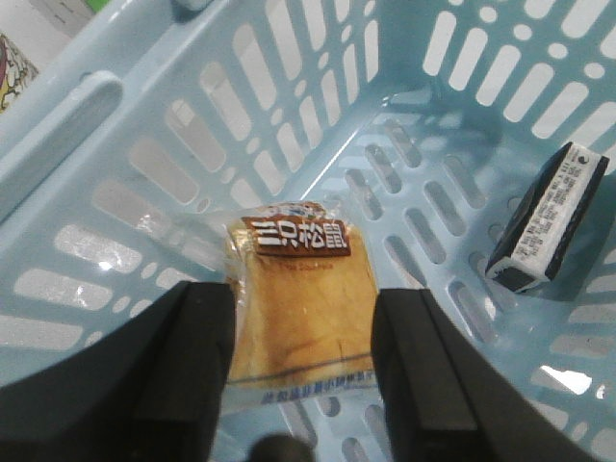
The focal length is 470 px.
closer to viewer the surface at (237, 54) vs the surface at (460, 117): the surface at (237, 54)
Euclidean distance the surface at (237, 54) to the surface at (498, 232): 0.195 meters
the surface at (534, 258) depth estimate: 0.235 meters
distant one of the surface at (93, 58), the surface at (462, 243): the surface at (462, 243)
